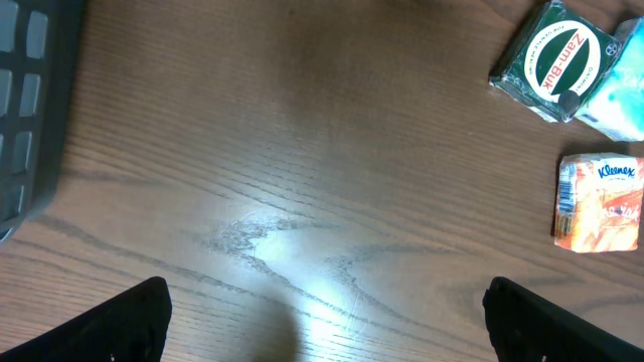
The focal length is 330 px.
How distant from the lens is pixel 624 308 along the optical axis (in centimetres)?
29.9

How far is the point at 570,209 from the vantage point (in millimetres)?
258

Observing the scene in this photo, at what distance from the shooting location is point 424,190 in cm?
26.6

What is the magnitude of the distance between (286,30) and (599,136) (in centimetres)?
26.8

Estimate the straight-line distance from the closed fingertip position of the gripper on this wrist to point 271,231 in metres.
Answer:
0.17

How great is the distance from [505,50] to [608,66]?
0.222 ft

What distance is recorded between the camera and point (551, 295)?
0.956ft

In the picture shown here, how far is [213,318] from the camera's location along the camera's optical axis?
273 millimetres

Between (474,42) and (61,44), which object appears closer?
(61,44)

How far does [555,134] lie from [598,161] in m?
0.04

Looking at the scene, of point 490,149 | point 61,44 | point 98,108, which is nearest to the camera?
point 61,44

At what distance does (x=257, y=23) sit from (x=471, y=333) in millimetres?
316

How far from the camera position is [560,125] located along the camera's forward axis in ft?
0.87

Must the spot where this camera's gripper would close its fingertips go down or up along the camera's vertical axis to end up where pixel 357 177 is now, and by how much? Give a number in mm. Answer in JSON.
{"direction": "up", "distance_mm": 37}

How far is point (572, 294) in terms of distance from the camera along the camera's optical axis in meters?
0.29

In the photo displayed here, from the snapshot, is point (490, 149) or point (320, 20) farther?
point (490, 149)

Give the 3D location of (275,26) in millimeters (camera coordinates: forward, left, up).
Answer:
(236, 35, 113)

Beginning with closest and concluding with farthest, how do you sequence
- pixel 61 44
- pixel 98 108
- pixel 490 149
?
pixel 61 44, pixel 98 108, pixel 490 149

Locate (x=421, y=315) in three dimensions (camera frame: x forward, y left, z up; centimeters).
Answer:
(28.6, -8.6, -11.7)

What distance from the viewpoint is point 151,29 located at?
231 millimetres

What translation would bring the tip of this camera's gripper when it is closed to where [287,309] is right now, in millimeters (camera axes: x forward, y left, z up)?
(180, 30, -74)

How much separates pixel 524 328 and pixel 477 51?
9.05 inches

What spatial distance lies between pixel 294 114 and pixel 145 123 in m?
0.11

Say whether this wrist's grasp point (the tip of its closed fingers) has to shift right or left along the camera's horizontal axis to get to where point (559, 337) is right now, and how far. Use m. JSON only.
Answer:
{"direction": "right", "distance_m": 0.049}

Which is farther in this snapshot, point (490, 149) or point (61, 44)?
point (490, 149)

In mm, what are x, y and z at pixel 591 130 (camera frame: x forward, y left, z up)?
(267, -221, 43)

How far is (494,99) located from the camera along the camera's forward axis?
10.10 inches
